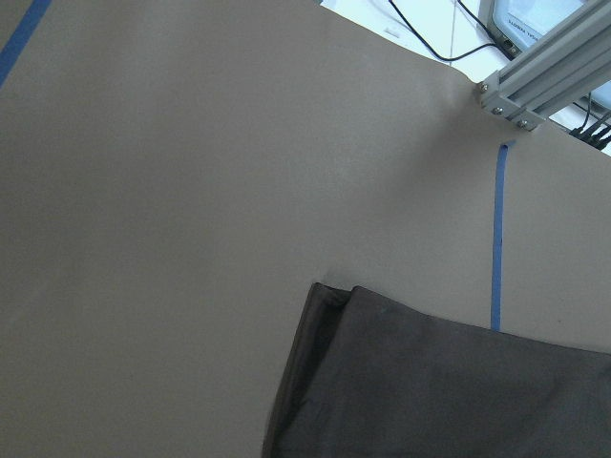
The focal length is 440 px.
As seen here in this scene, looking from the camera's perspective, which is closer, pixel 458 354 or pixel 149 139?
pixel 149 139

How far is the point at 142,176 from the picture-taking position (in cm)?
29.3

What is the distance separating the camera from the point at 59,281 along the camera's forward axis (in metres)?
0.26

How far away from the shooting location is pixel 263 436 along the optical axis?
0.896 feet

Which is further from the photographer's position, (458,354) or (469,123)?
(469,123)

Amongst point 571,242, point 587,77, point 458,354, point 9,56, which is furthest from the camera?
point 571,242

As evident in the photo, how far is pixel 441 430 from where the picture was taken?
320 millimetres

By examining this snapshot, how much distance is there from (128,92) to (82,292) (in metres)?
0.14

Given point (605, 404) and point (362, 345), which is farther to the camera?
point (605, 404)

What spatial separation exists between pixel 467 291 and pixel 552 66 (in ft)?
0.68

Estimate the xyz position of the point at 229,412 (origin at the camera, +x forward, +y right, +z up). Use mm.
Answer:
(270, -46, -110)

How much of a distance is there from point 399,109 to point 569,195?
0.21 metres

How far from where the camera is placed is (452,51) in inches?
24.26

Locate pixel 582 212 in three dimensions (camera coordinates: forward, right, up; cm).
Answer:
(45.6, 28.5, 2.0)

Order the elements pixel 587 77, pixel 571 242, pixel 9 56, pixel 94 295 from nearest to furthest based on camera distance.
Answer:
pixel 94 295, pixel 9 56, pixel 587 77, pixel 571 242

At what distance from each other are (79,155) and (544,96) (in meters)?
0.39

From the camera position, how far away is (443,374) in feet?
1.10

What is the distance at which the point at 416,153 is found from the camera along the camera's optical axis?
39.3cm

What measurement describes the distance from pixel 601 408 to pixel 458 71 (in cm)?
33.8

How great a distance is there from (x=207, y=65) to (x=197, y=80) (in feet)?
0.06

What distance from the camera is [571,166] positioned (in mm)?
472

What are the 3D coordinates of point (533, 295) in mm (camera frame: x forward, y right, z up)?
(395, 202, -57)

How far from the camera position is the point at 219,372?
275 mm
